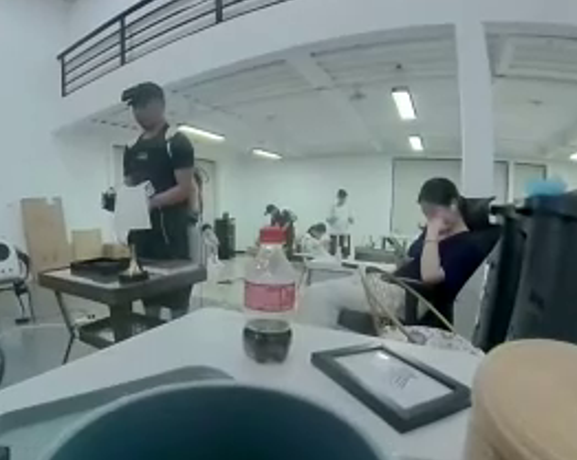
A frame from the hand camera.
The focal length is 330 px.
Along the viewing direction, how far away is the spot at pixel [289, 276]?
It's 38.6 cm away.
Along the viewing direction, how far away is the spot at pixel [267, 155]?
It's 637.0 cm away.
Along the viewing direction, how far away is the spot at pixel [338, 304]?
It's 158.3 cm away.
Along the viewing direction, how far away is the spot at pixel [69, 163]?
It's 474.6 cm away.
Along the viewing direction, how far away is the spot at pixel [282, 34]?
It's 290.3 cm away.
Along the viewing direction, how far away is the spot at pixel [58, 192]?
It's 456.6 cm away.
